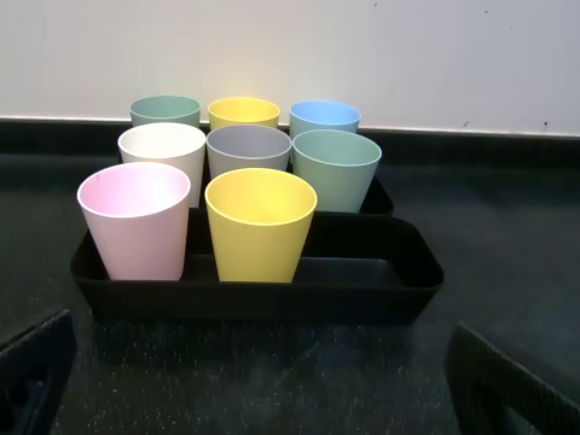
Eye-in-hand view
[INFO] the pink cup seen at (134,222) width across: 7 centimetres.
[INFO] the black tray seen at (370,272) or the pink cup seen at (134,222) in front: The pink cup.
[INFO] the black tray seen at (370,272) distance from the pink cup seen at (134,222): 20 centimetres.
